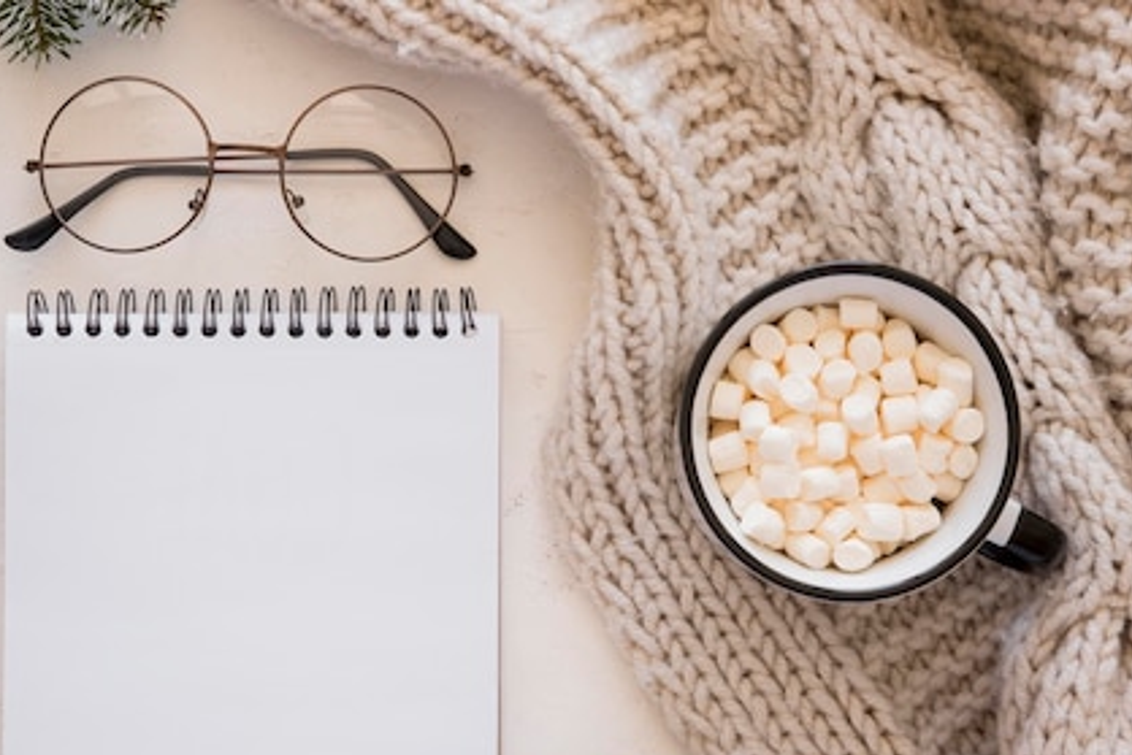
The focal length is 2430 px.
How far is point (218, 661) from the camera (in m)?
0.717
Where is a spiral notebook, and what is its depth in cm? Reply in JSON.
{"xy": [253, 648], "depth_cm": 71.6}
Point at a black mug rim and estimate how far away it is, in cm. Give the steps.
Position in the image: (1000, 391)
Edges: (681, 434), (1019, 423)
Span in pixels = √((1019 − 681)² + (434 − 423)²) = 338 px
Physical span ≈ 9.4 cm
Distance = focal length × physical span / span in pixels = 2430 × 9.4 / 338 = 67.6 cm
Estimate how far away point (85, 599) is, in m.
0.718
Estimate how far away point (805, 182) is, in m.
0.711
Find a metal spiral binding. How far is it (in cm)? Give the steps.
Position in the image: (253, 312)
Edges: (25, 312), (475, 312)
Span in pixels = 475 − 25 = 450 px
Physical span ≈ 13.3 cm
Distance = focal length × physical span / span in pixels = 2430 × 13.3 / 450 = 71.8 cm
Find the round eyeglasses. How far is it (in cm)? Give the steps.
Position in the image: (174, 163)
Edges: (28, 163), (467, 174)
Span in pixels = √((467 − 28)² + (174 − 163)²) = 439 px
Physical span ≈ 13.2 cm
Distance = focal length × physical span / span in pixels = 2430 × 13.2 / 439 = 73.1 cm
